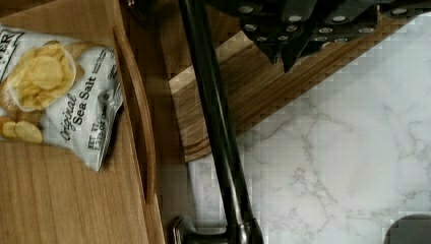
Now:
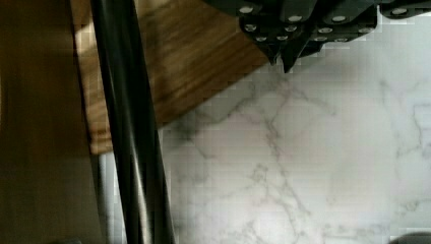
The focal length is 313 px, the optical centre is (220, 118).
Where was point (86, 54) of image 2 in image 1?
[177, 94]
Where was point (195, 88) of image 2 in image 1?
[252, 115]
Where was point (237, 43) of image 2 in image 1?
[280, 83]
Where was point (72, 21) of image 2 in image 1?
[166, 72]
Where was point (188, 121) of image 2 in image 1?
[246, 137]
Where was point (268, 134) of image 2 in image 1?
[304, 146]
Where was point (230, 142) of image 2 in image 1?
[276, 152]
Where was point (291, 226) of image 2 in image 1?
[323, 210]
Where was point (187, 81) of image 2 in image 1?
[246, 111]
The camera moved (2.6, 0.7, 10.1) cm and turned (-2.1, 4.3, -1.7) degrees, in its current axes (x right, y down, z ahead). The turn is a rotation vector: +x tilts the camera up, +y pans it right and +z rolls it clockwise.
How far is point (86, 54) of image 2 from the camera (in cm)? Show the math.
Same point in image 1: (177, 94)
Lens distortion: small
With the camera's turn undone = (177, 94) rotated by (2.1, -4.3, 1.7) degrees = (153, 80)
Parallax in x = 153 - 86 = 67 px
Pixels from centre = 153 - 220 = -67 px
Depth = (focal length · move right - pixels from centre · move ahead) / parallax = (313 · 2.6 - (-67) · 10.1) / 67 = (813.8 - (-676.7)) / 67 = 1490.5 / 67 = 22.2 cm
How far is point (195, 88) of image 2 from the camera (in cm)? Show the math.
Same point in image 1: (252, 115)
Lens distortion: small
With the camera's turn undone = (252, 115) rotated by (2.1, -4.3, 1.7) degrees = (229, 104)
Parallax in x = 229 - 195 = 34 px
Pixels from centre = 229 - 220 = 9 px
Depth = (focal length · move right - pixels from centre · move ahead) / parallax = (313 · 2.6 - 9 · 10.1) / 34 = (813.8 - 90.9) / 34 = 722.9 / 34 = 21.3 cm
